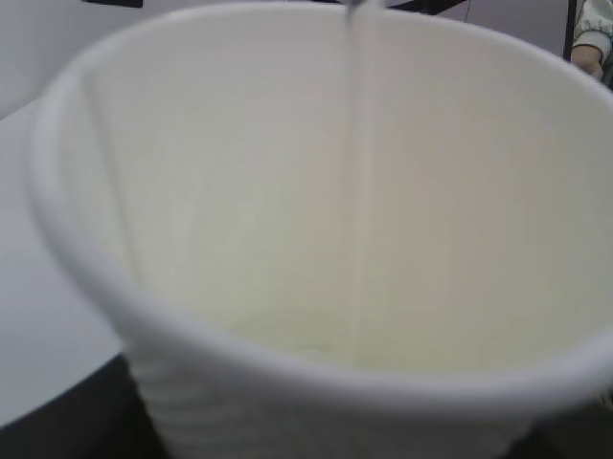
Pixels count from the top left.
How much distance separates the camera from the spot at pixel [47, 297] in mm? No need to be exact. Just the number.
338
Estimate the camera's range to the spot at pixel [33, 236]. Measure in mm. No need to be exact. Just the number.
392
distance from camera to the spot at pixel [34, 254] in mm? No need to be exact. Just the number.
374
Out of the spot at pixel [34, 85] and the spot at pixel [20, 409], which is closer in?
spot at pixel [20, 409]
